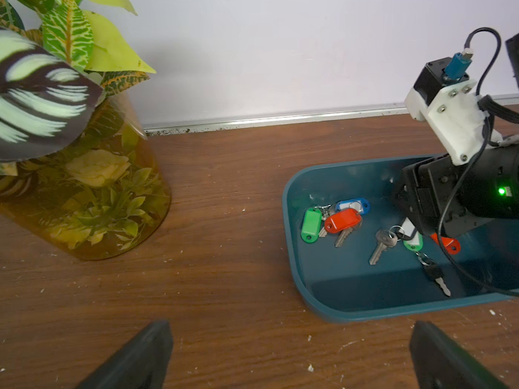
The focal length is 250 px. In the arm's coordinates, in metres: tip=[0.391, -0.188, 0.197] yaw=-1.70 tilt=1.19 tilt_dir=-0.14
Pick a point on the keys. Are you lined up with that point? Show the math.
Keys: at (341, 221)
Where the gripper would land if lowered straight down: (280, 381)
Gap right in the picture ≈ 0.077 m
Gap up in the picture ≈ 0.155 m
Picture right, in the arm's axes = (cos(yaw), sin(yaw)) = (cos(-1.70), sin(-1.70)) = (-0.129, -0.992)
Picture up, in the arm's axes = (-sin(yaw), cos(yaw)) = (0.992, -0.129)
Move = gap right * picture right + gap up * picture up = 0.077 * (-0.129, -0.992) + 0.155 * (0.992, -0.129) = (0.144, -0.096) m
Goal = tip + move = (0.391, -0.188) + (0.144, -0.096) = (0.535, -0.284) m
Distance to move = sqrt(0.144^2 + (-0.096)^2) = 0.173 m
Lined up (within 0.02 m)? 0.173 >= 0.02, so no
